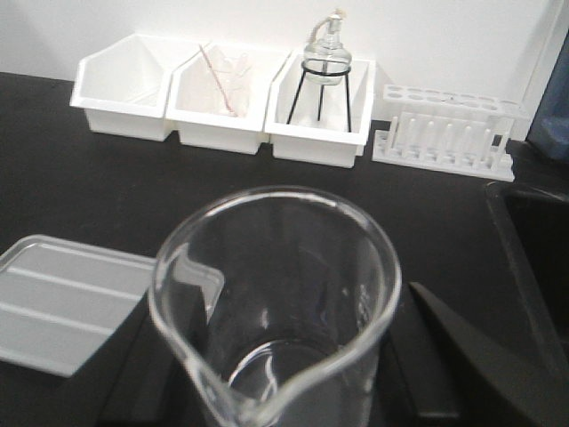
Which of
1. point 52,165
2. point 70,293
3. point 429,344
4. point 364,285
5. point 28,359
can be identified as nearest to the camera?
point 429,344

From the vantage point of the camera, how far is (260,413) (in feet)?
0.25

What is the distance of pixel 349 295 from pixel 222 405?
0.05 m

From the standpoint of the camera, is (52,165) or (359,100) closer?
(52,165)

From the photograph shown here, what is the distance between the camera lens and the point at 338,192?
2.105 ft

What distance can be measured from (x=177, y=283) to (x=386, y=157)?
0.66 meters

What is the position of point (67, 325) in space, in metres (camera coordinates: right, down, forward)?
(-0.204, 0.119, 0.418)

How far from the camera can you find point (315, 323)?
0.14 meters

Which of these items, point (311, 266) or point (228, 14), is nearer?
point (311, 266)

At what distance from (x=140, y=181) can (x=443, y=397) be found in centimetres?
60.7

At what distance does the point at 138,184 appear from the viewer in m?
0.63

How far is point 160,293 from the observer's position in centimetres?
9.4

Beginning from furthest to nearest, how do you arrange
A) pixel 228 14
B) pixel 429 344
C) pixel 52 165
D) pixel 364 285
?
pixel 228 14 > pixel 52 165 > pixel 364 285 > pixel 429 344

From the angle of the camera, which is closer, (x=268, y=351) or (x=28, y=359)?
(x=268, y=351)

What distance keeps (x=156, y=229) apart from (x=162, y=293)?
0.47m

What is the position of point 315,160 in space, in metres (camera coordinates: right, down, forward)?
(0.051, -0.062, 0.709)

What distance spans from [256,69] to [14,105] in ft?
1.50

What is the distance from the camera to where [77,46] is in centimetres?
91.2

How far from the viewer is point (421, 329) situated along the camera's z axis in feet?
0.32

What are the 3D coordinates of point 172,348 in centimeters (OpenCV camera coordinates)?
(-2.2, 2.9, 8.7)

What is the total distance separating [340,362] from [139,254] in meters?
0.46

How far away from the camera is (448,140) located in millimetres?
724

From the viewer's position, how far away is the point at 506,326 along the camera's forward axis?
1.492 feet
